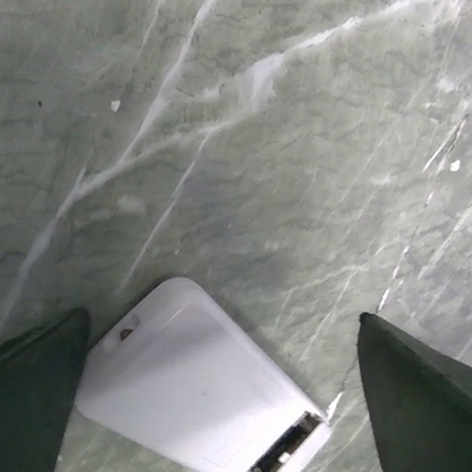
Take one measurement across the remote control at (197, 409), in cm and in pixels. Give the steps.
True size ≈ 5.3 cm
Opposite edges: (162, 454), (252, 340)
Apparent size = sqrt((252 - 162)^2 + (454 - 340)^2) = 145 px
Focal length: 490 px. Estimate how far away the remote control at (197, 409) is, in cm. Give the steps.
Distance = focal length * true size / apparent size = 490 * 5.3 / 145 = 17.9 cm
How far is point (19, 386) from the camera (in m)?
0.104
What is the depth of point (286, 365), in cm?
22.3
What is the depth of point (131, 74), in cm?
12.7
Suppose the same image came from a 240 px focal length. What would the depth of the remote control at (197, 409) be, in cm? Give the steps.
Distance = focal length * true size / apparent size = 240 * 5.3 / 145 = 8.8 cm
